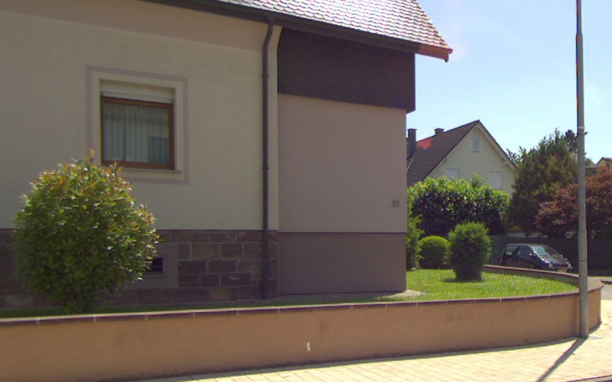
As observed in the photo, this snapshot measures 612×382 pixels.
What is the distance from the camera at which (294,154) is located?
11.2 metres

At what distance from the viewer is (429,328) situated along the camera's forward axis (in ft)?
24.2

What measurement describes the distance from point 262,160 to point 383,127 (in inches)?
109

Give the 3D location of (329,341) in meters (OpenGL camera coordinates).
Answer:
(0.27, -1.68, -6.86)

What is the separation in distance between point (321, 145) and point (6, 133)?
16.2ft

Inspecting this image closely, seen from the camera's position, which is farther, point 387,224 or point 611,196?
point 611,196

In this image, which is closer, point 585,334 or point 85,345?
point 85,345

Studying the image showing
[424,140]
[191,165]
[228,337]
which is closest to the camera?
[228,337]

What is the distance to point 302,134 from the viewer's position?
1127 centimetres

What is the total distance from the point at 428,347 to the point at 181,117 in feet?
17.8

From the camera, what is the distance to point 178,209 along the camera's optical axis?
9964 millimetres

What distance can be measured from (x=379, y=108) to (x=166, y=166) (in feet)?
14.1

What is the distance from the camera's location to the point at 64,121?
31.2ft

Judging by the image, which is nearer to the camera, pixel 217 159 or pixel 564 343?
pixel 564 343

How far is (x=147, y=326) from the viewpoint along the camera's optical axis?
20.2ft

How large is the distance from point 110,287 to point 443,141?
42055 mm

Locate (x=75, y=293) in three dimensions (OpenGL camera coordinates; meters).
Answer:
(-2.62, -1.15, -7.31)

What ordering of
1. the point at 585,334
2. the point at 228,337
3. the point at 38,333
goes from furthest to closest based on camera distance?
the point at 585,334, the point at 228,337, the point at 38,333

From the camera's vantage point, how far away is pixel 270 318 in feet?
21.7

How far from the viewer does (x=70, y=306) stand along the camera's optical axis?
23.9ft

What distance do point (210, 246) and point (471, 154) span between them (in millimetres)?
39846

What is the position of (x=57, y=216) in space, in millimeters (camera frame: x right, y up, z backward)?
(-2636, -286, -6937)

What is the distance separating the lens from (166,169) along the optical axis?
9980mm
